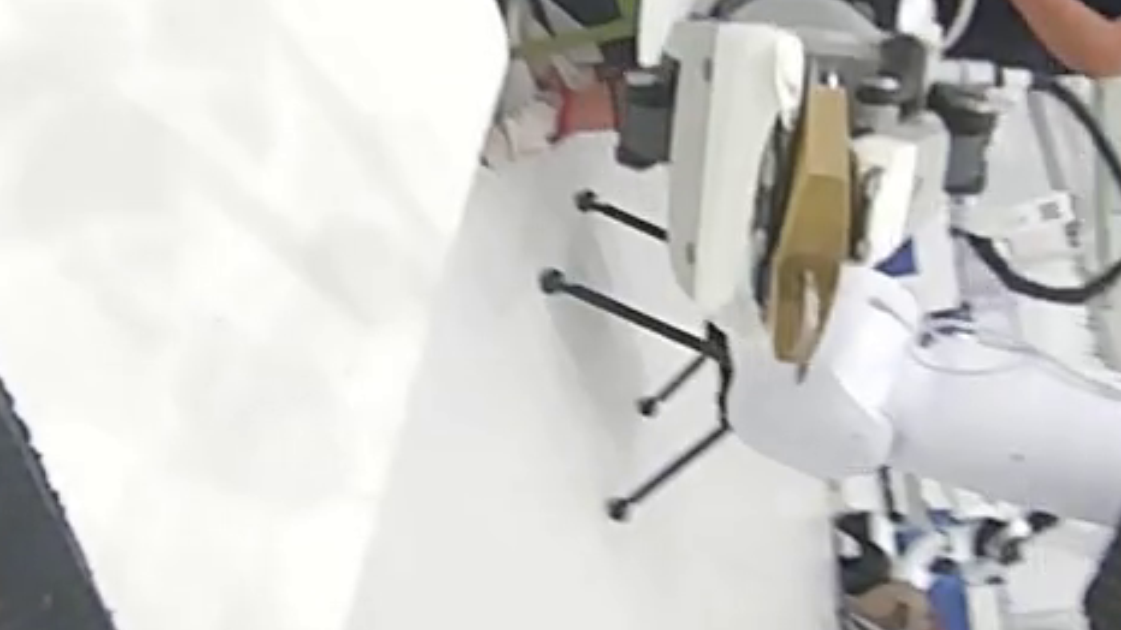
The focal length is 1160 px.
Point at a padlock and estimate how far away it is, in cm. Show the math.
Pixel: (816, 227)
Opposite edges: (788, 365), (839, 89)
Apparent size = √((839 − 788)² + (365 − 89)²) = 281 px
Actual size ≈ 5.3 cm
Distance = focal length × actual size / apparent size = 1160 × 5.3 / 281 = 21.9 cm
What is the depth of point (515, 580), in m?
2.35
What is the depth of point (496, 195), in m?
2.53
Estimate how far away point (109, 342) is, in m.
0.40
